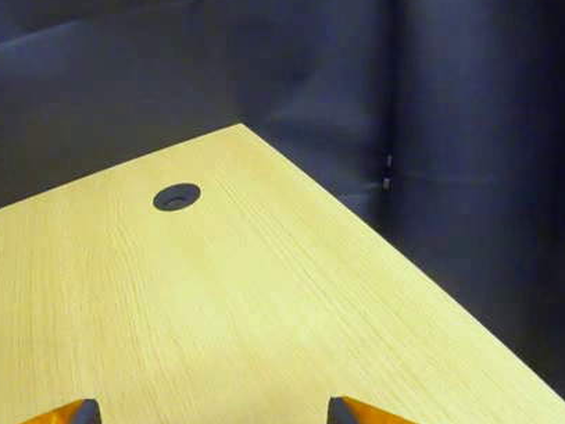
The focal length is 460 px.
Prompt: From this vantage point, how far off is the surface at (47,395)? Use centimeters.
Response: About 26.7 cm

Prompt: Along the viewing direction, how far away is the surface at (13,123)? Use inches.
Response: About 17.7 in

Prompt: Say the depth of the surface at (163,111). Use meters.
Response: About 0.548 m

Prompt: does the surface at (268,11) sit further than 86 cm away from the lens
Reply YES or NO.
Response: NO

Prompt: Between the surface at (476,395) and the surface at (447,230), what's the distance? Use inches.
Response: About 14.7 in

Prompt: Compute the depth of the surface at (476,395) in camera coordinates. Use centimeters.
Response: About 23.7 cm

